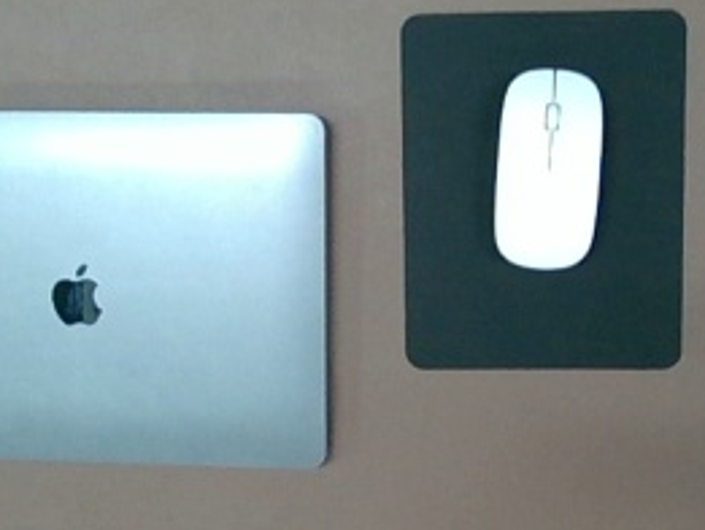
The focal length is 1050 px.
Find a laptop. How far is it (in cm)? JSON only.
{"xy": [68, 285], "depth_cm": 62.5}
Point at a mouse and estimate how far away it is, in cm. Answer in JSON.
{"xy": [555, 112], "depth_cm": 58.9}
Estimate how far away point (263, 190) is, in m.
0.611
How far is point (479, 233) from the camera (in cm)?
61.9
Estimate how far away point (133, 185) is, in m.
0.615
